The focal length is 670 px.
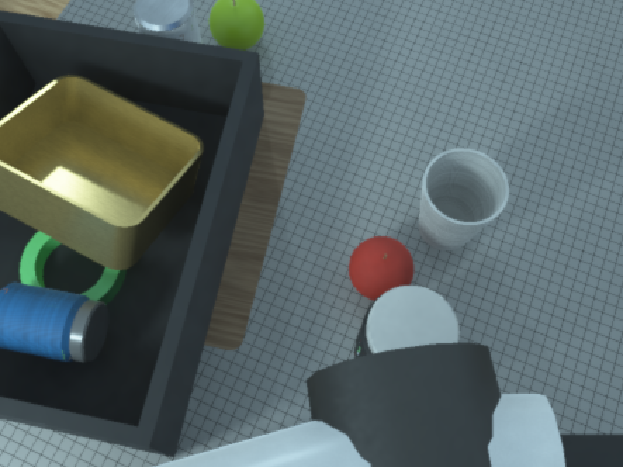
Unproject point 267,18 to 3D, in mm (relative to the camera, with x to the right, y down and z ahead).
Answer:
(-57, -279, 860)

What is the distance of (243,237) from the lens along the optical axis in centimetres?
74.5

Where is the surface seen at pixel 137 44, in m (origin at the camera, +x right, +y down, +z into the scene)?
(-0.185, -0.200, 0.698)

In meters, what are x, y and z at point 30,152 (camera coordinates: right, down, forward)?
(-0.308, -0.089, 0.721)

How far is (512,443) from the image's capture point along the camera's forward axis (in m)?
0.341

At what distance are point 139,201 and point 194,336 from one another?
0.172 m

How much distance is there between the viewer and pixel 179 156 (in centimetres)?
74.4

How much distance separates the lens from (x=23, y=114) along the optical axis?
0.677m

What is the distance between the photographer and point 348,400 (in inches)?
13.88

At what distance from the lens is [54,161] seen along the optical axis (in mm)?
723

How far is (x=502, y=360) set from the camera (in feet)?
2.291

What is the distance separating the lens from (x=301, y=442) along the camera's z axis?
0.350 metres

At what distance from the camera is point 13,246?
0.733m
